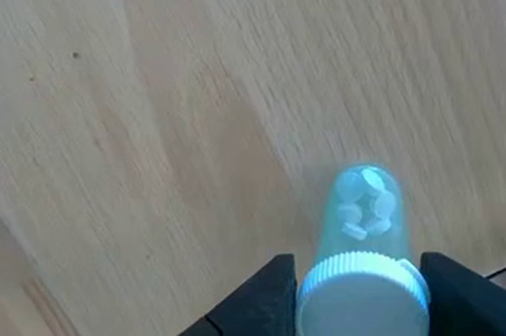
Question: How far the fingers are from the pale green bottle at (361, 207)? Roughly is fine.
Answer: Roughly 2 cm.

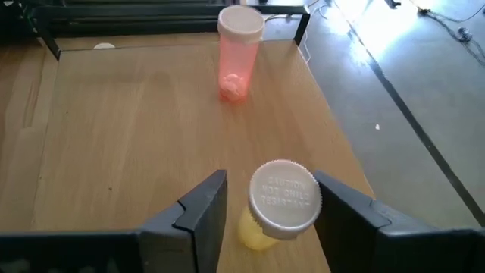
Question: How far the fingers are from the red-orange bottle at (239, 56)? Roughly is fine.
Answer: Roughly 8 cm.

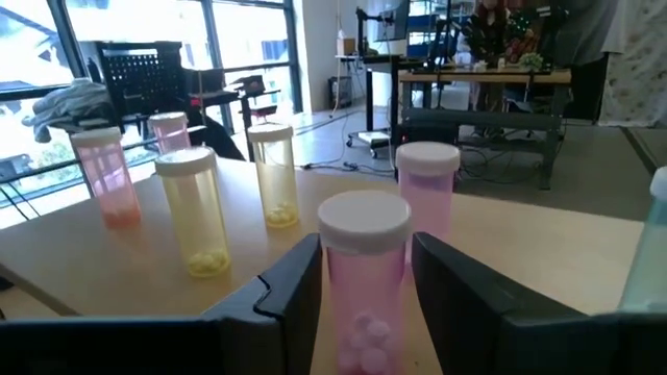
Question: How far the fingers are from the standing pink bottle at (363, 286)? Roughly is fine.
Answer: Roughly 2 cm.

